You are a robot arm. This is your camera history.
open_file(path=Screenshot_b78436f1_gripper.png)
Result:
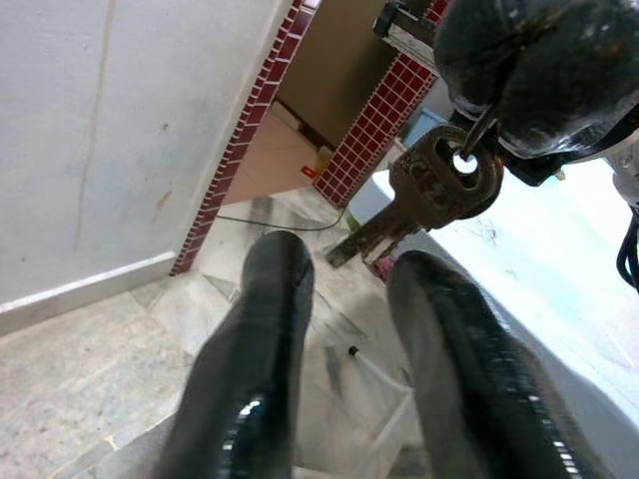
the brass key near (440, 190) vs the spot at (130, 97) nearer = the brass key near (440, 190)
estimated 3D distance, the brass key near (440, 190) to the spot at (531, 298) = 0.334 m
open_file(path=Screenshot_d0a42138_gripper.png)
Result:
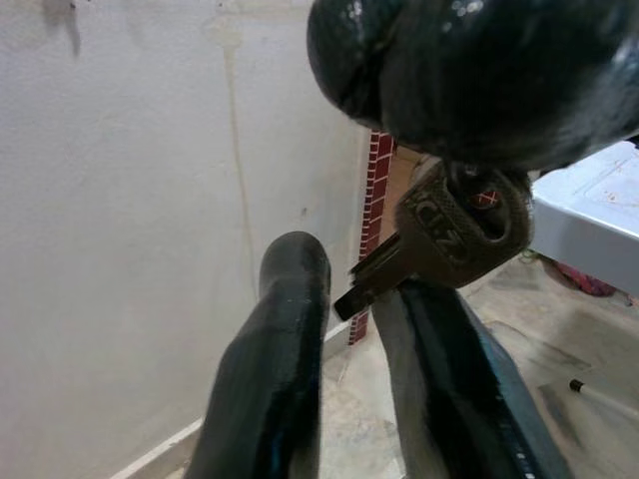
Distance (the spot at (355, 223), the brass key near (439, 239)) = 0.865 m
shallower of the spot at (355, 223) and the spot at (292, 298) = the spot at (292, 298)
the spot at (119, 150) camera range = 0.498 m
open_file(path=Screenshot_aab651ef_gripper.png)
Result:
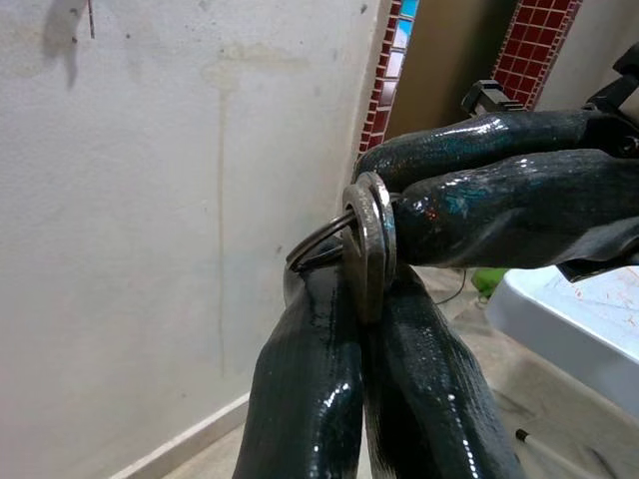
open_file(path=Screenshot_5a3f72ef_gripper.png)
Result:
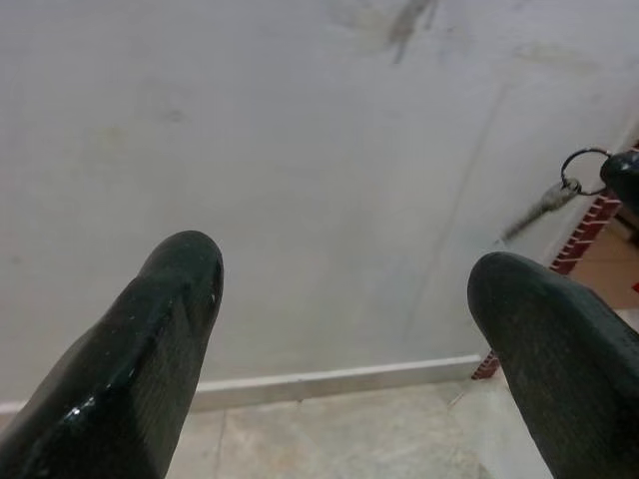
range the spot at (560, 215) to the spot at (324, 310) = 0.531 m
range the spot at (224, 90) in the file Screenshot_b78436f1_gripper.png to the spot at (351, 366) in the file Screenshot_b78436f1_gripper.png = 0.888 m
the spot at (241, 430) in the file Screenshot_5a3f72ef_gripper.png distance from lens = 0.917 m
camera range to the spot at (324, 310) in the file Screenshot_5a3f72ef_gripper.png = 0.831 m
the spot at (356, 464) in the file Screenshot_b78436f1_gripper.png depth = 1.043 m
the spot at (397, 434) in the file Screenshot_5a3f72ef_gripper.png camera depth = 0.971 m
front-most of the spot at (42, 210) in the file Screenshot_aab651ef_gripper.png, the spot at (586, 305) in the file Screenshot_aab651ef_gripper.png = the spot at (586, 305) in the file Screenshot_aab651ef_gripper.png
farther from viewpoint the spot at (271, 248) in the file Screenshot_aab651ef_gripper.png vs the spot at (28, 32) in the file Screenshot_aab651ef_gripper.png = the spot at (271, 248) in the file Screenshot_aab651ef_gripper.png
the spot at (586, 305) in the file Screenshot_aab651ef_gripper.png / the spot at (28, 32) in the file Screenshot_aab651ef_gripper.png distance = 0.564 m
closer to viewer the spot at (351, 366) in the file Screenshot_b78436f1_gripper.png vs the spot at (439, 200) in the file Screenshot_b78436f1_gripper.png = the spot at (439, 200) in the file Screenshot_b78436f1_gripper.png
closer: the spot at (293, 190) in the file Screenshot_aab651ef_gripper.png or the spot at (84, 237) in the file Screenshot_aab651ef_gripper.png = the spot at (84, 237) in the file Screenshot_aab651ef_gripper.png
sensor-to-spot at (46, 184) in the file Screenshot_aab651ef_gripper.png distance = 0.442 m
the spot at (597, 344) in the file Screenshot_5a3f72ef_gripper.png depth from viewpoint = 0.064 m
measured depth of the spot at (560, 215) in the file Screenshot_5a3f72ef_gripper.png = 0.838 m
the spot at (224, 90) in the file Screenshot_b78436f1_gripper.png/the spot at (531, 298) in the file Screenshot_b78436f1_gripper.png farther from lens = the spot at (224, 90) in the file Screenshot_b78436f1_gripper.png
